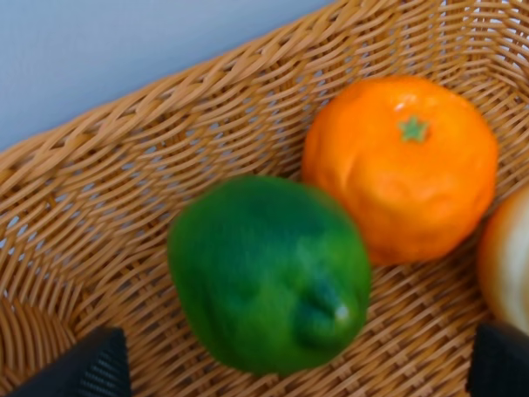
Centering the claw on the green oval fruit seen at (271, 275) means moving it 0.006 meters to the left and 0.007 meters up.
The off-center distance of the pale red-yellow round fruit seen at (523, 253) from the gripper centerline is 0.074 meters to the right.
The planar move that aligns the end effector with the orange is 0.035 meters to the right and 0.023 meters up.
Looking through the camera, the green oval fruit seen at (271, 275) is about 0.138 meters away.
